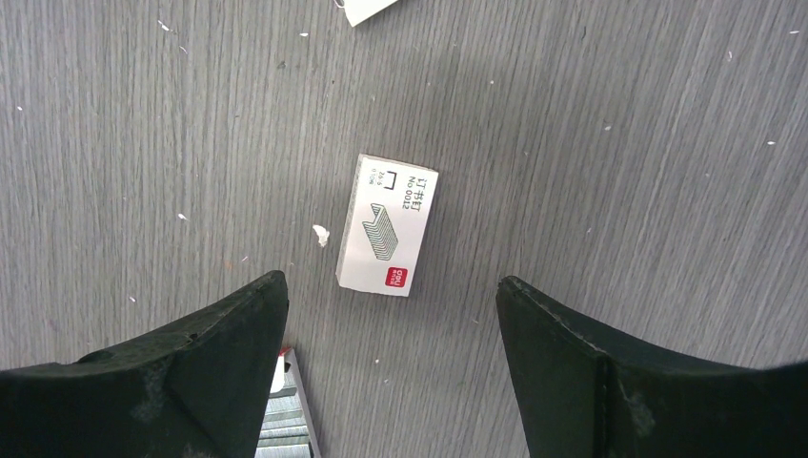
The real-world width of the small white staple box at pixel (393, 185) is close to 3.1 cm.
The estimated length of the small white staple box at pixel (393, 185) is 5.4 cm.
